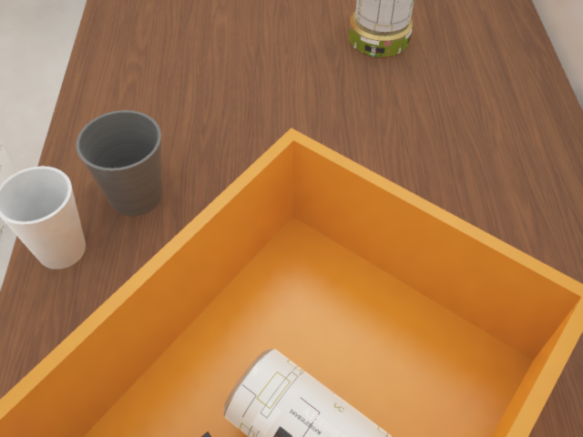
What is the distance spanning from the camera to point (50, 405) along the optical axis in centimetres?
45.6

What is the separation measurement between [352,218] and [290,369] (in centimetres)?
17.9

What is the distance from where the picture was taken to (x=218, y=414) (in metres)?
0.534

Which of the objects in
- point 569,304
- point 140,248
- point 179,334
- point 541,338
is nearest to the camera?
point 569,304

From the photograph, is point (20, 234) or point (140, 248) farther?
point (140, 248)

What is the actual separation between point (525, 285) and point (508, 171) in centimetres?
24.1

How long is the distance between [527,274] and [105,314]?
33.3 cm

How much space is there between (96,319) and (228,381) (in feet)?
0.483

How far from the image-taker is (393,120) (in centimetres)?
76.1

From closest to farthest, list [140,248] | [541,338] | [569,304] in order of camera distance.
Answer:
[569,304] < [541,338] < [140,248]

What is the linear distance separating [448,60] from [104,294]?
0.540 metres

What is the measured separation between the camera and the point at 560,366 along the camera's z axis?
0.438 m

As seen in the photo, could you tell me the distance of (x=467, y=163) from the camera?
71.8 cm

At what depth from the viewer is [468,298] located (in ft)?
1.851

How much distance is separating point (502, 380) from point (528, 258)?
0.129 meters

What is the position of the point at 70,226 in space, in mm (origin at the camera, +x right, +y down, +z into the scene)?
(-212, 7, 588)

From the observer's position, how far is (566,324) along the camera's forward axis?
46.1 centimetres

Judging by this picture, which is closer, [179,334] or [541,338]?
[541,338]

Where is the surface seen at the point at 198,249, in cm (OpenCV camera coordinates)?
(-8.0, 2.7, 52.5)

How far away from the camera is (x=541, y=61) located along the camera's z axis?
2.726ft

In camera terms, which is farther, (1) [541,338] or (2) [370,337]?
(2) [370,337]

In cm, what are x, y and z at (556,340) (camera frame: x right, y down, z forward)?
(20.1, 9.2, 46.7)

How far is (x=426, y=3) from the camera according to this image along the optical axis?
0.912 meters
